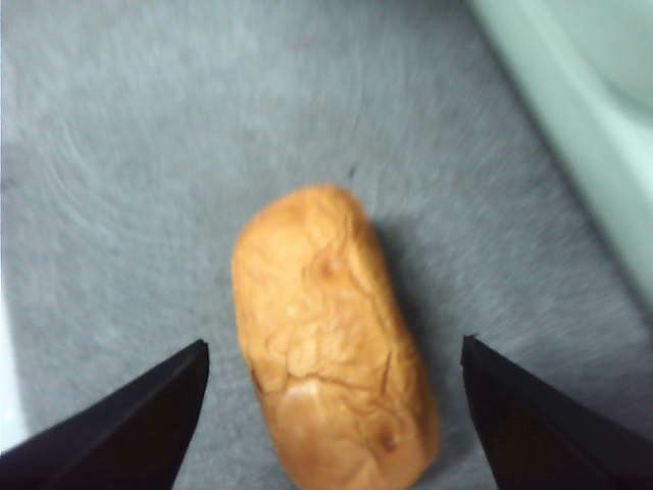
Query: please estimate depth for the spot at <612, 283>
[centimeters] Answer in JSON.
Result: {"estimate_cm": 16.8}
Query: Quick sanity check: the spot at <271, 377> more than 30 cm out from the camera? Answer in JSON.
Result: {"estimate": false}
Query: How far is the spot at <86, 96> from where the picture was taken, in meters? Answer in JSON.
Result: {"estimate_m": 0.204}
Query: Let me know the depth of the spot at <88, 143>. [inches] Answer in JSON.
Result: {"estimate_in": 7.7}
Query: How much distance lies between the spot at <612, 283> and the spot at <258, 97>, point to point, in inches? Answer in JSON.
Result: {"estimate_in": 6.2}
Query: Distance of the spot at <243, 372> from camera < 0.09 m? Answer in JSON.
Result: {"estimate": false}
